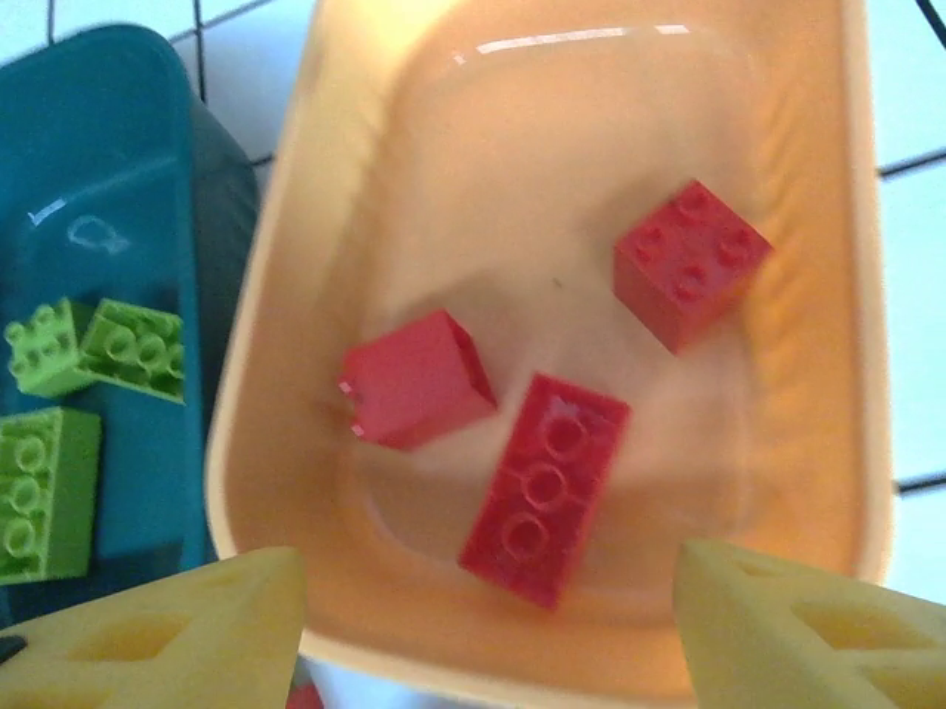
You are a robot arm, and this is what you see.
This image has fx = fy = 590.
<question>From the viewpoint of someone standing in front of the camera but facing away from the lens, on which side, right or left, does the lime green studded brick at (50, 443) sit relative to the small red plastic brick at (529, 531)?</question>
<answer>Left.</answer>
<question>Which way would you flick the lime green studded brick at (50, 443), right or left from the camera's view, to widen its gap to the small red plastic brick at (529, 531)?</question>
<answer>Left.</answer>
